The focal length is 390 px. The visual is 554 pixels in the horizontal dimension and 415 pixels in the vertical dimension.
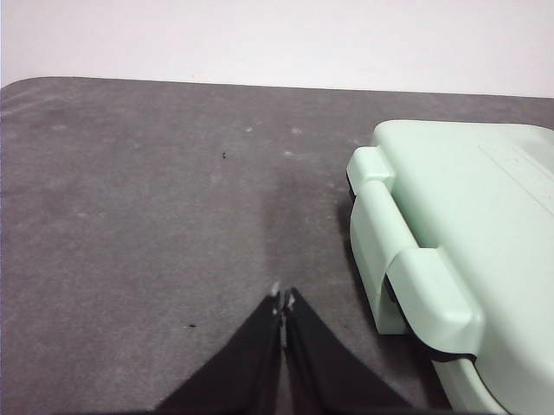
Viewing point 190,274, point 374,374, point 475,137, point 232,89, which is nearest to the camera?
point 374,374

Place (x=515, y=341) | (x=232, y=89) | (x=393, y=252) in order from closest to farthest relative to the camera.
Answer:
1. (x=515, y=341)
2. (x=393, y=252)
3. (x=232, y=89)

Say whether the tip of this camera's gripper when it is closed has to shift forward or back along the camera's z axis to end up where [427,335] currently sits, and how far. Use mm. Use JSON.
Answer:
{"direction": "forward", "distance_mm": 56}

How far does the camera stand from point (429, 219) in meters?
0.224

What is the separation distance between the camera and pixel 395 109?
24.55 inches

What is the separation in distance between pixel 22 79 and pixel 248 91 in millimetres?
377

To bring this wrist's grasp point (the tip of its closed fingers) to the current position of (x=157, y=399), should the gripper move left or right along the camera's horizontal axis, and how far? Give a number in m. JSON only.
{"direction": "left", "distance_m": 0.068}

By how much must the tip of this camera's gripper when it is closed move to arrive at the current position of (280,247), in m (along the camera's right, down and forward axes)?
(-0.003, 0.003, 0.197)

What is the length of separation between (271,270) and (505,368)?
171mm

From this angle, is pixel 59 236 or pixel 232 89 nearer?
pixel 59 236

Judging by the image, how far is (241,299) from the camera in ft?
0.888

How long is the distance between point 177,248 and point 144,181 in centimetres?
11.3

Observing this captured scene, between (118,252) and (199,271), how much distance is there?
0.218ft

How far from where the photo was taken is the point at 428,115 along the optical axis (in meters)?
0.609

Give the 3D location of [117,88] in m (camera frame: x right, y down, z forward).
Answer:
(-0.263, -0.189, 0.626)

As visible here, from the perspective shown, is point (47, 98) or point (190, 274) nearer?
point (190, 274)

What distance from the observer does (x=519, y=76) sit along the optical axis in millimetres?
707

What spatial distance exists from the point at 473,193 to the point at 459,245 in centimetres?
5.5

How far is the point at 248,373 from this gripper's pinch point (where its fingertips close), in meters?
0.048

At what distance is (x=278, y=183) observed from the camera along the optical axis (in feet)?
1.335

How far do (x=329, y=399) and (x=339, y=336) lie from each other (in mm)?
190

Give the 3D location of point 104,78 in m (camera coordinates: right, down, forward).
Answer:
(-0.301, -0.218, 0.664)

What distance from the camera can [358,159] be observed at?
0.299 metres

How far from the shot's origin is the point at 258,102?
0.613 m

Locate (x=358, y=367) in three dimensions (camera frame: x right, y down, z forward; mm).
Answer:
(15, 32, 78)

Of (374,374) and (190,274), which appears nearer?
(374,374)

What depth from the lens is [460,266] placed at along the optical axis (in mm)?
190
